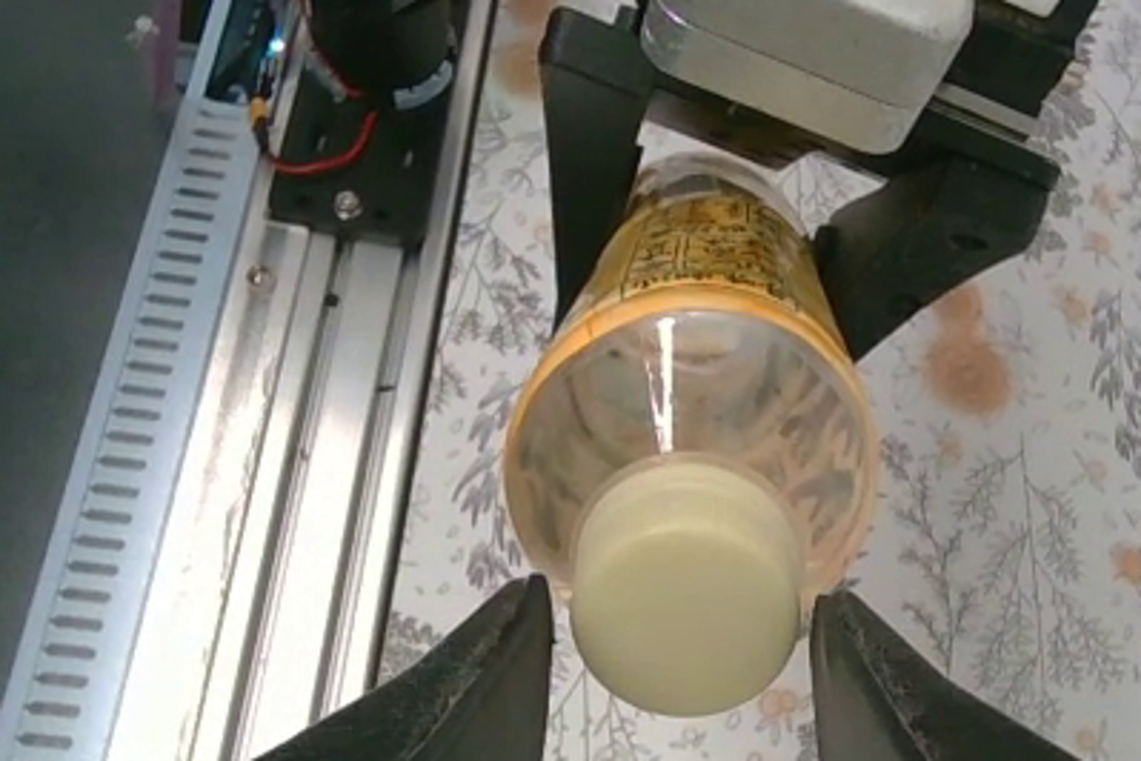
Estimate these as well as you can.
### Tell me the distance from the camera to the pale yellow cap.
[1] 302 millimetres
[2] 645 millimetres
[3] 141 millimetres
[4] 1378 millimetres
[3]

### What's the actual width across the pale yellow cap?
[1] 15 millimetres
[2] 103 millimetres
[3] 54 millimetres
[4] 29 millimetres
[4]

